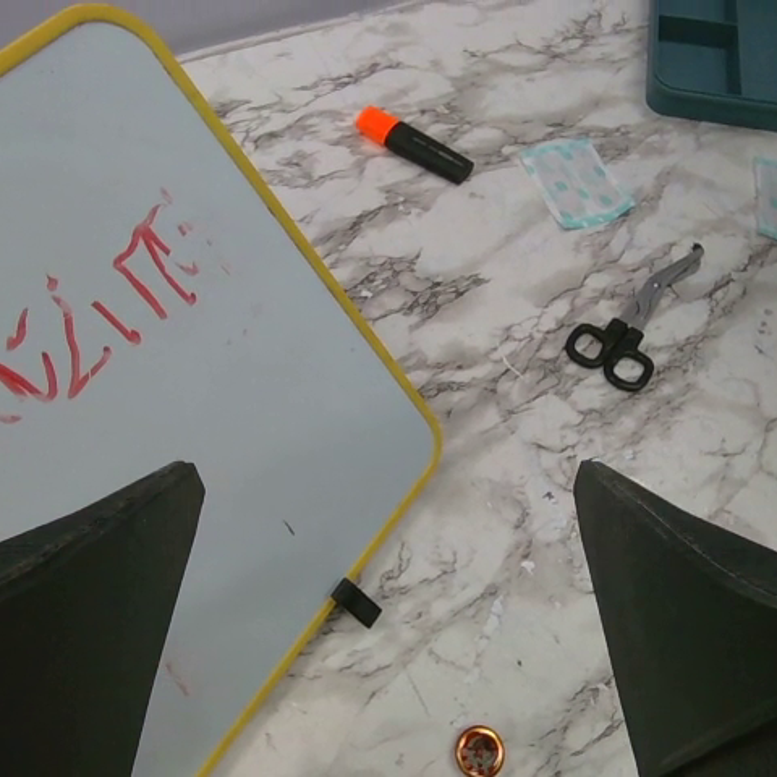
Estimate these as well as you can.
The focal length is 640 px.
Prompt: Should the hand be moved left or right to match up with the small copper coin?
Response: right

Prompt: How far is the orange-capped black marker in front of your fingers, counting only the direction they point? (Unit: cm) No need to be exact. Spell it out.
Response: forty-three centimetres

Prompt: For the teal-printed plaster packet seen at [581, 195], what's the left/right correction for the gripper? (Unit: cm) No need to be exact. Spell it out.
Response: fourteen centimetres to the right

